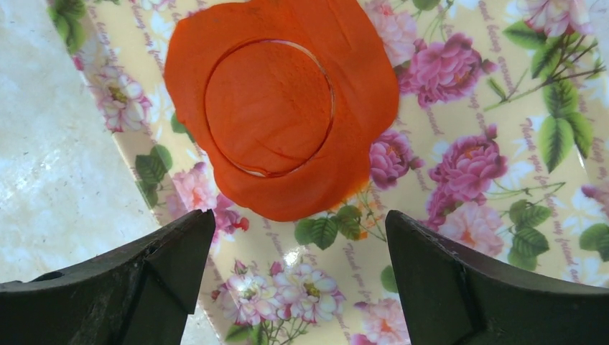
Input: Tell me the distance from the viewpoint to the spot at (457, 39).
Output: 140 millimetres.
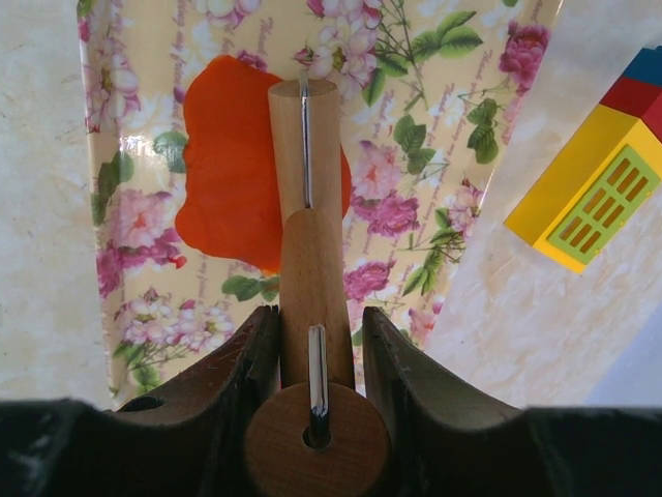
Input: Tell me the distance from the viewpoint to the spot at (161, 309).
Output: 254 millimetres.
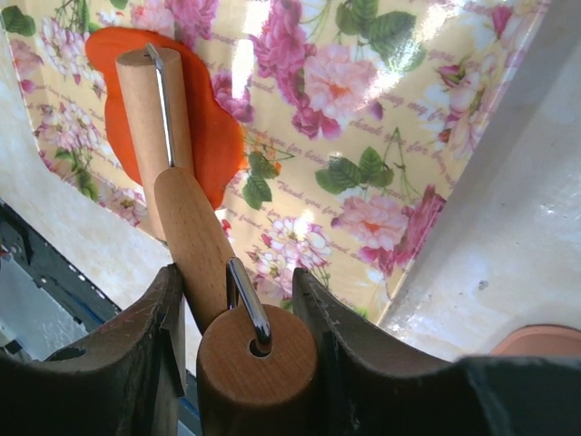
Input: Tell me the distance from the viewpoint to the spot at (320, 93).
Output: 172 millimetres.
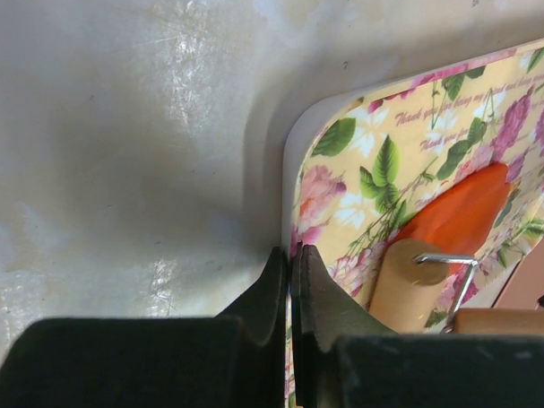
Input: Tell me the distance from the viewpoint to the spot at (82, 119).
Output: 88 millimetres.
